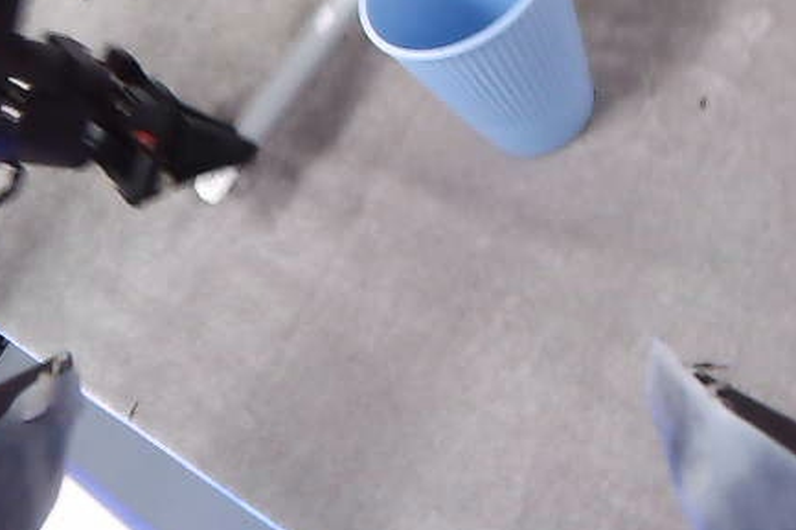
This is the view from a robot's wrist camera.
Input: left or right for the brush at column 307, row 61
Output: Left
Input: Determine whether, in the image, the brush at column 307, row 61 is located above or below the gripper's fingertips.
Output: Above
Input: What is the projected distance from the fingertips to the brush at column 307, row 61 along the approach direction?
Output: Roughly 14.8 in
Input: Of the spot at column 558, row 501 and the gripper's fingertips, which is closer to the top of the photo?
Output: The gripper's fingertips
